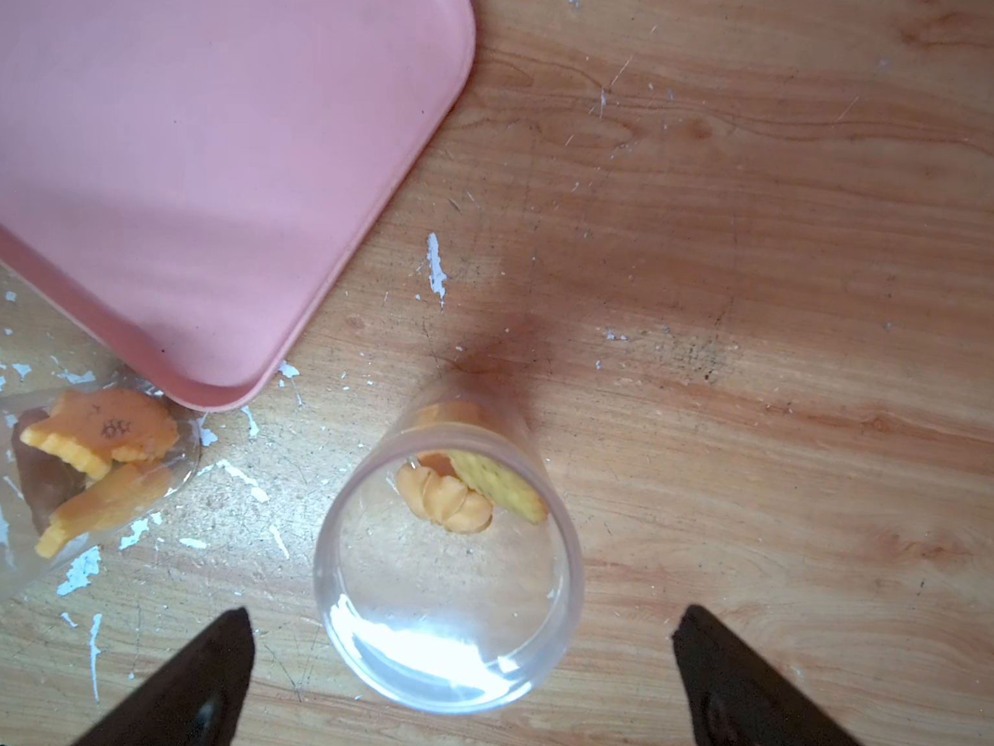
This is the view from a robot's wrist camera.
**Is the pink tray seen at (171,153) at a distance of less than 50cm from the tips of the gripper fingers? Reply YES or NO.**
YES.

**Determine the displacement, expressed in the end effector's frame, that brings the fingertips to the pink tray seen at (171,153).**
Left 14.2cm, up 8.5cm, forward 16.8cm.

